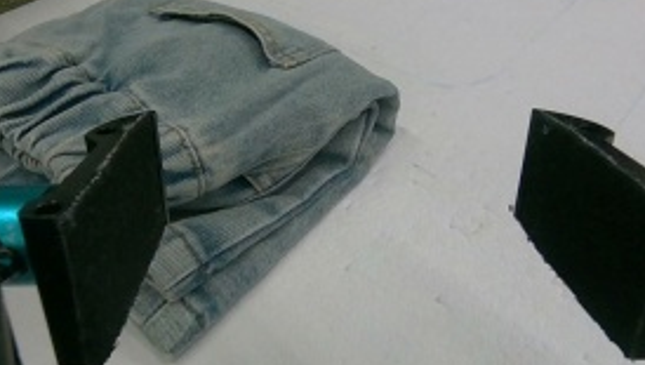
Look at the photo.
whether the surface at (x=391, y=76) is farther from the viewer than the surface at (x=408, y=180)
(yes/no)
Yes
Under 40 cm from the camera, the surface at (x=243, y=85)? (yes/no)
Yes
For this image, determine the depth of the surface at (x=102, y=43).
23.3 cm
